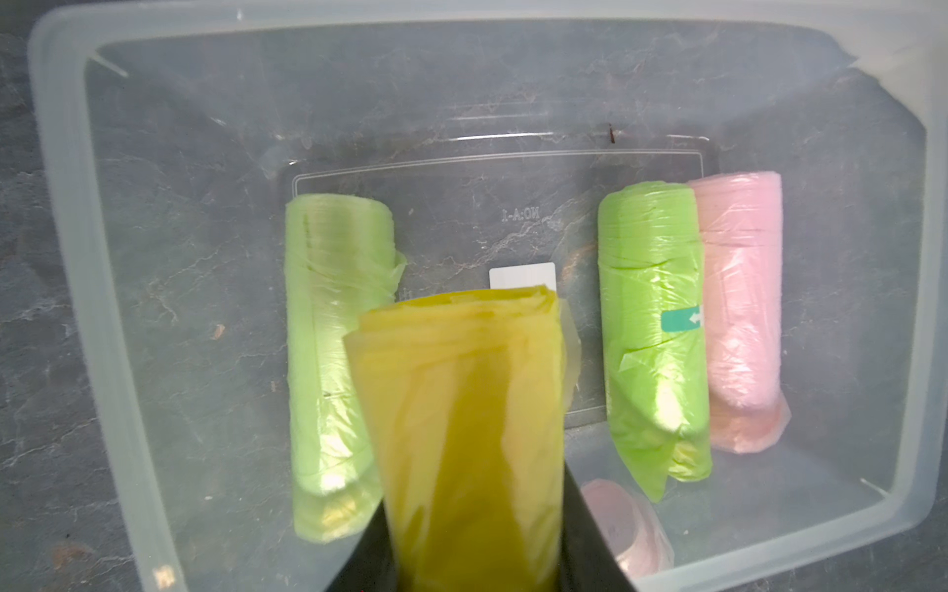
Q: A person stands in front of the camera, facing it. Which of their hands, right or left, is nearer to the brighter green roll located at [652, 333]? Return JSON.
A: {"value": "left"}
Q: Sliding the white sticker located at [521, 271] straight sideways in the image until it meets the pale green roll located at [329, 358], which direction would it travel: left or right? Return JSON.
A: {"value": "left"}
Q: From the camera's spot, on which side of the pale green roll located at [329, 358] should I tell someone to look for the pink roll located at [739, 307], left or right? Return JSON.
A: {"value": "right"}
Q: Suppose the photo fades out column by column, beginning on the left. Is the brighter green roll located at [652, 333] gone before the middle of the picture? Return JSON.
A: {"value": "no"}
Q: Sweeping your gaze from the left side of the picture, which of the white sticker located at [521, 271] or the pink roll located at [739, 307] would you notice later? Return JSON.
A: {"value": "the pink roll"}
